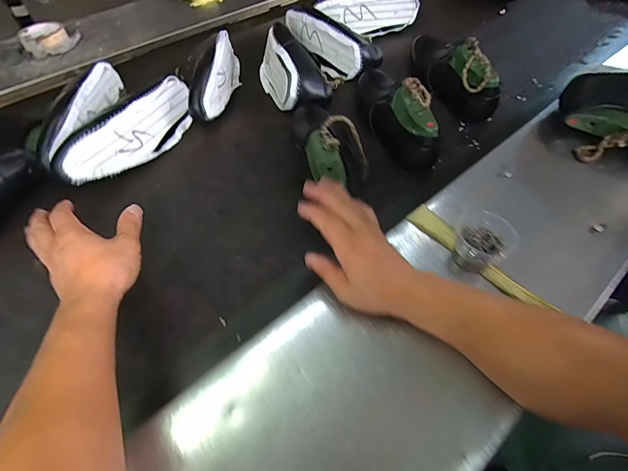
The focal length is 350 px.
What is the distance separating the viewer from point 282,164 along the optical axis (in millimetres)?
574

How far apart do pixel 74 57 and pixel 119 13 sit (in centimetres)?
21.8

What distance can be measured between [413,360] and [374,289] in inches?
3.45

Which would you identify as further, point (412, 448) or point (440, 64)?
point (440, 64)

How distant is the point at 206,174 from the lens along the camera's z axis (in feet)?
1.824

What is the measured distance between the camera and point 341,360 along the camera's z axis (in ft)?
1.168

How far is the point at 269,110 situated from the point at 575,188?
0.517 m

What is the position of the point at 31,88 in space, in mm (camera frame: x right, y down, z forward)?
(-532, -277, 658)

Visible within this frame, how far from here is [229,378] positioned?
34.7 centimetres

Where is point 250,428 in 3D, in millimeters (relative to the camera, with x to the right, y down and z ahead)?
(-58, 177, 319)

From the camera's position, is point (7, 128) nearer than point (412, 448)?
No

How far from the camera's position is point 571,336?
0.984 ft

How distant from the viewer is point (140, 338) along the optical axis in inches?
15.78

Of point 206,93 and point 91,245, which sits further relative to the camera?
point 206,93

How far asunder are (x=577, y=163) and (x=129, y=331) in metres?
0.667

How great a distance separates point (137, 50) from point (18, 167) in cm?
40.1

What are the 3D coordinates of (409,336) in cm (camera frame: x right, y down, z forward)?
(10.0, 10.6, 36.6)

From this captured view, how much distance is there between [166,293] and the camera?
0.439 metres

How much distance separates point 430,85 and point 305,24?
0.299 meters

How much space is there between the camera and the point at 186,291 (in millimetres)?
443

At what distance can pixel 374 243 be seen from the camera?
348mm

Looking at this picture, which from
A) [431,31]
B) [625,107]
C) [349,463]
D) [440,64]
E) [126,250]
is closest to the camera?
[349,463]

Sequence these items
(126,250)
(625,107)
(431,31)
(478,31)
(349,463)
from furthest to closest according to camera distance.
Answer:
(431,31) → (478,31) → (625,107) → (126,250) → (349,463)
